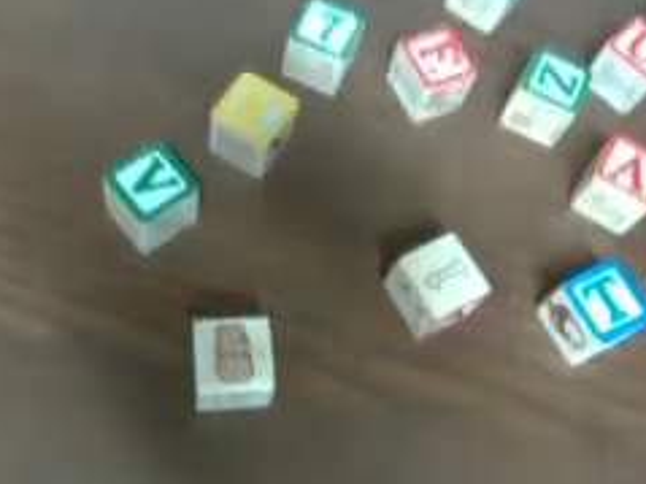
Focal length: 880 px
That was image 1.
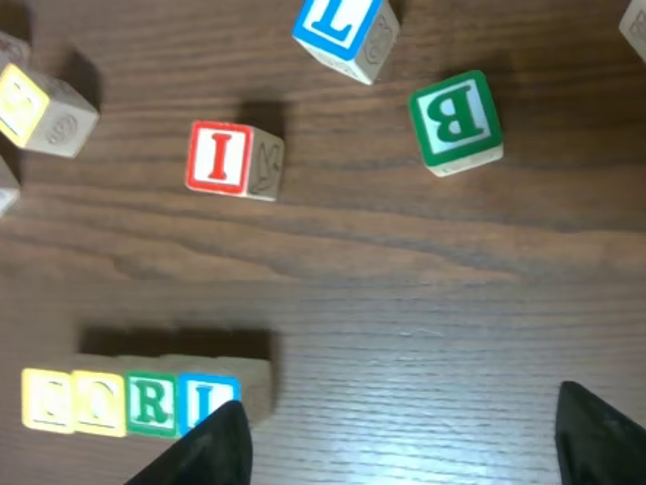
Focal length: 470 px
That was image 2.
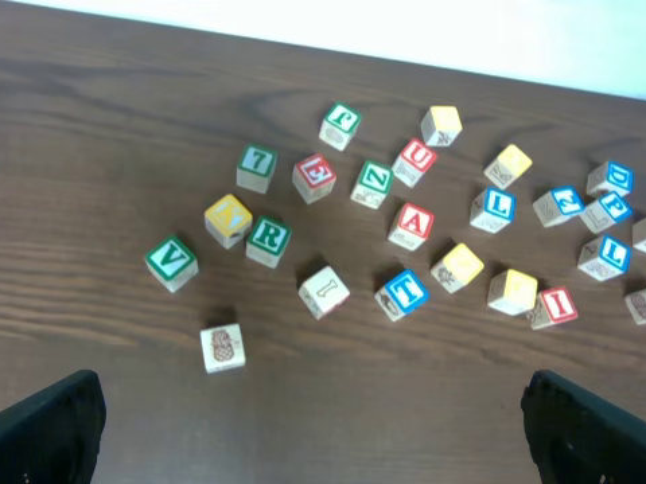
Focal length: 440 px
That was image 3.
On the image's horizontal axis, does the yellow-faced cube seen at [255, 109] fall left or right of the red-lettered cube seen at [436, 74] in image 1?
left
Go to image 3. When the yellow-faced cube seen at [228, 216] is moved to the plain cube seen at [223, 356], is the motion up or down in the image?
down
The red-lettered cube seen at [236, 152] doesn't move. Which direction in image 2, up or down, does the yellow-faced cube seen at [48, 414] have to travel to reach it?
up
